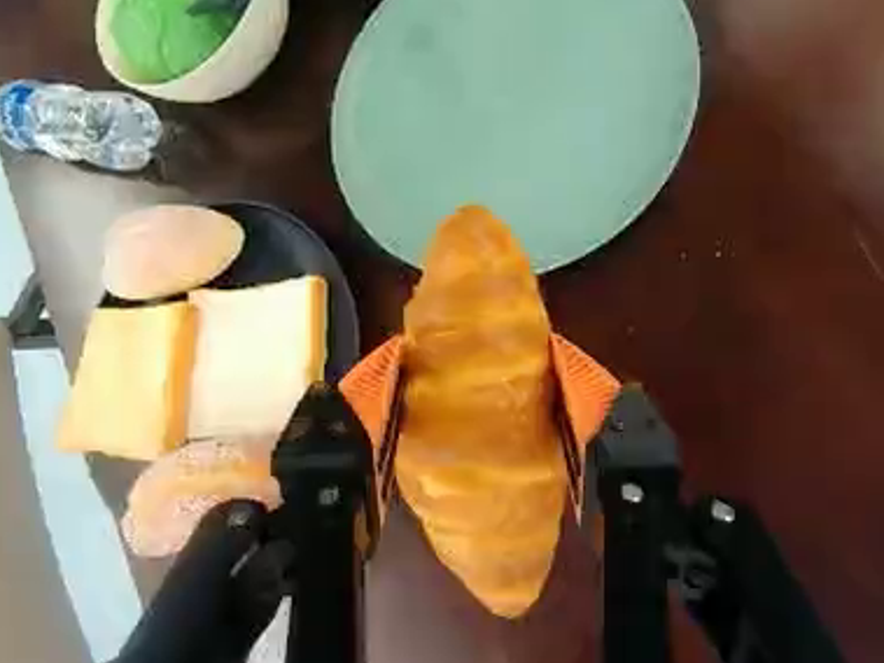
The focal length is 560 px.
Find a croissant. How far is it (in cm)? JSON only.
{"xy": [483, 475], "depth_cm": 17.1}
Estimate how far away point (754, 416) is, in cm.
30.3
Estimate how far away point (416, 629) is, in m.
0.338
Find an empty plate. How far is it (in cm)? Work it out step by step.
Pixel: (518, 89)
Opposite edges: (336, 87), (697, 107)
Apparent span = sqrt((697 - 336)^2 + (107 - 87)^2) = 362 px
Real span ≈ 25.5 cm
Depth = focal length * real span / apparent span = 560 * 25.5 / 362 = 39.4 cm
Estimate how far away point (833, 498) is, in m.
0.284
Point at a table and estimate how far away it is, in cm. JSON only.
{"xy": [875, 349], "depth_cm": 29.1}
